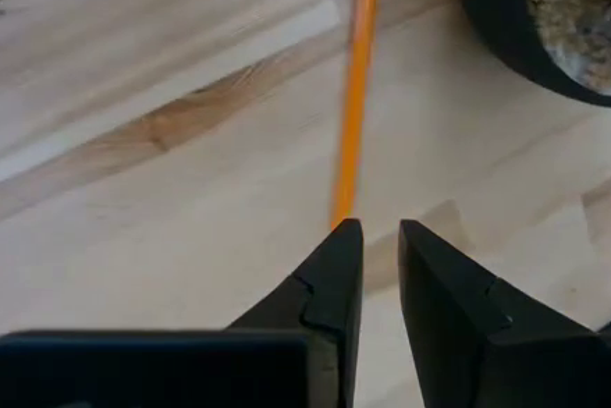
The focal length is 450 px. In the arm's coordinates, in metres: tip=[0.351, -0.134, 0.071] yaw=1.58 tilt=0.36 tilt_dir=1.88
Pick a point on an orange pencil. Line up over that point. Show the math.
Orange pencil: pixel (350, 148)
Where the gripper would land: (301, 164)
Gap right in the picture ≈ 0.021 m
Gap up in the picture ≈ 0.005 m
Picture right, in the arm's axes = (cos(yaw), sin(yaw)) = (cos(1.58), sin(1.58)) = (-0.009, 1.000)
Picture up, in the arm's axes = (-sin(yaw), cos(yaw)) = (-1.000, -0.009)
Move = gap right × picture right + gap up × picture up = 0.021 × (-0.009, 1.000) + 0.005 × (-1.000, -0.009) = (-0.005, 0.021) m
Target = tip + move = (0.351, -0.134) + (-0.005, 0.021) = (0.346, -0.113) m
Length of the move = √((-0.005)² + 0.021²) = 0.022 m
Lined up to begin with (within 0.02 m)? 0.022 ≥ 0.02, so no
